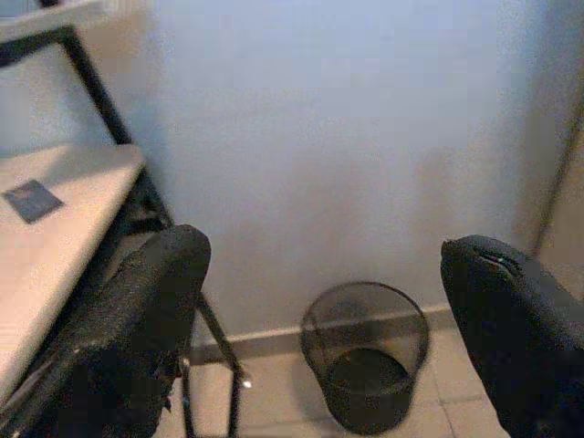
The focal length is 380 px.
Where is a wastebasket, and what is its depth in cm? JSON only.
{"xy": [366, 333], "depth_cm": 97.1}
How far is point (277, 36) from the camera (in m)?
0.554
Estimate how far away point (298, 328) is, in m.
0.988
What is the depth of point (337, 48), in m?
0.568
